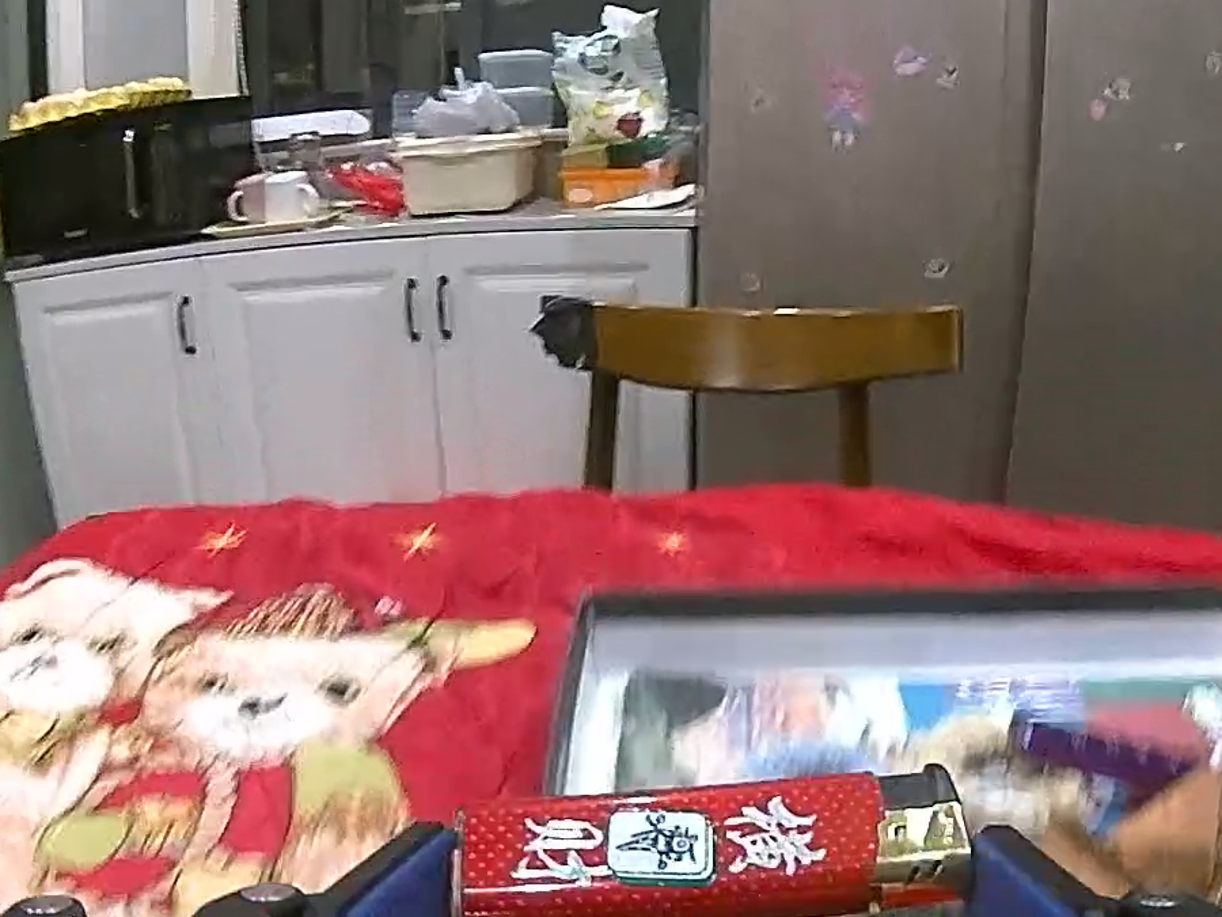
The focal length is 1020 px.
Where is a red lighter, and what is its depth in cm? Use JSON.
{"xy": [809, 845], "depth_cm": 15.2}
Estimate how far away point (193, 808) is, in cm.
33.9
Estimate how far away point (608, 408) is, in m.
1.17
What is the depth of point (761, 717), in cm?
38.6
